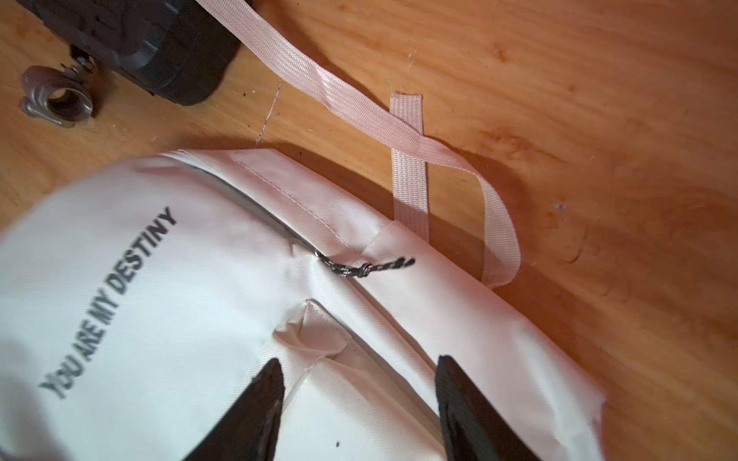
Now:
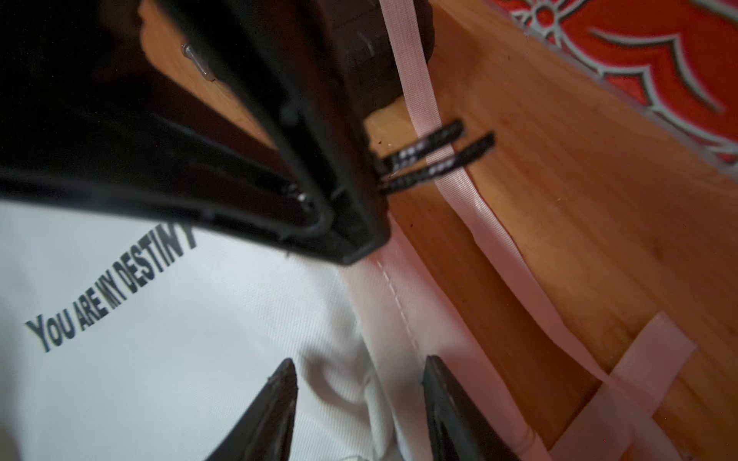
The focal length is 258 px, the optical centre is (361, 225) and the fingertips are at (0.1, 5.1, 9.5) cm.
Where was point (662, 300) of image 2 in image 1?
[513, 95]
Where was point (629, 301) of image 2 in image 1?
[489, 112]
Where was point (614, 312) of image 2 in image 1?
[480, 128]
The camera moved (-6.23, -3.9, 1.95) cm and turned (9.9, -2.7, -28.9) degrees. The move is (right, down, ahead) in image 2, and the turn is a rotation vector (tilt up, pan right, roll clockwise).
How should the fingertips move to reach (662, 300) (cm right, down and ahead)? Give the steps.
In image 1: (513, 95)
Lens distortion: small
Corrected for the turn = (513, 95) rotated by (-9.9, 2.7, 28.9) degrees = (556, 231)
Parallax in x = 556 − 662 = -106 px
Pixels from centre = 556 − 361 = 195 px
Depth = (focal length × move right − pixels from centre × move ahead) / parallax = (258 × (-6.23) − 195 × 1.95) / (-106) = (-1607.34 − 380.25) / (-106) = -1987.59 / (-106) = 18.8 cm
Right of the camera ≈ 22.0 cm
Down from the camera ≈ 5.2 cm
Offset = (right, down, depth) − fingertips = (22.0, 5.2, 18.8) − (0.1, 5.1, 9.5) = (21.9, 0.1, 9.3) cm
Between the fingers? no
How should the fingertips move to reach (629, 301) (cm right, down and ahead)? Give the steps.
In image 1: (489, 112)
Lens distortion: small
Corrected for the turn = (489, 112) rotated by (-9.9, 2.7, 28.9) degrees = (527, 234)
Parallax in x = 527 − 629 = -102 px
Pixels from centre = 527 − 361 = 166 px
Depth = (focal length × move right − pixels from centre × move ahead) / parallax = (258 × (-6.23) − 166 × 1.95) / (-102) = (-1607.34 − 323.7) / (-102) = -1931.04 / (-102) = 18.9 cm
Right of the camera ≈ 19.7 cm
Down from the camera ≈ 5.3 cm
Offset = (right, down, depth) − fingertips = (19.7, 5.3, 18.9) − (0.1, 5.1, 9.5) = (19.6, 0.2, 9.4) cm
Between the fingers? no
